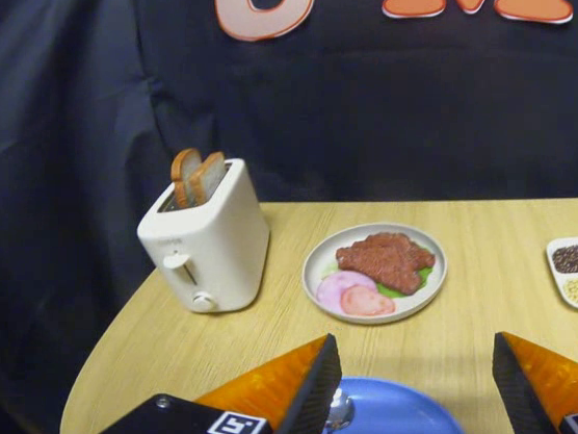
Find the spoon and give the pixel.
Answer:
(335,416)

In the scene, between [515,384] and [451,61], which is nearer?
[515,384]

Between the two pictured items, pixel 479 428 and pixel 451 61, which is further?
pixel 451 61

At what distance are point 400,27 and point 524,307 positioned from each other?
0.56 meters

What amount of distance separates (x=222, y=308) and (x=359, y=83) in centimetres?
50.6

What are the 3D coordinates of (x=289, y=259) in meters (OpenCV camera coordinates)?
(-0.001, 0.080, 0.563)

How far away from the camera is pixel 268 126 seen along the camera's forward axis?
0.75 meters

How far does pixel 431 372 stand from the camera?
0.30m

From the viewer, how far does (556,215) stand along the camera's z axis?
1.476 ft

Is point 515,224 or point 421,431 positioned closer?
point 421,431

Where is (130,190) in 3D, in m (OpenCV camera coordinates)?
(-0.427, -0.068, 0.824)

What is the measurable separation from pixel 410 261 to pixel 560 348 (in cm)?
23.5

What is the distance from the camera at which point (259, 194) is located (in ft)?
2.90

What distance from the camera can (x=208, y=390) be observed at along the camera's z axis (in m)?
0.36

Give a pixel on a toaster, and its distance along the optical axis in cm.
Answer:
[207, 246], 41.2 cm

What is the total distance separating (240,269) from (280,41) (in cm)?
50.3

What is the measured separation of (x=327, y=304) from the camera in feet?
1.39

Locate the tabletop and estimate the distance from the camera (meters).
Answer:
(484,331), 0.324 meters

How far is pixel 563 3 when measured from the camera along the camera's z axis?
322 mm

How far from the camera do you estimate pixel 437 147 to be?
23.84 inches
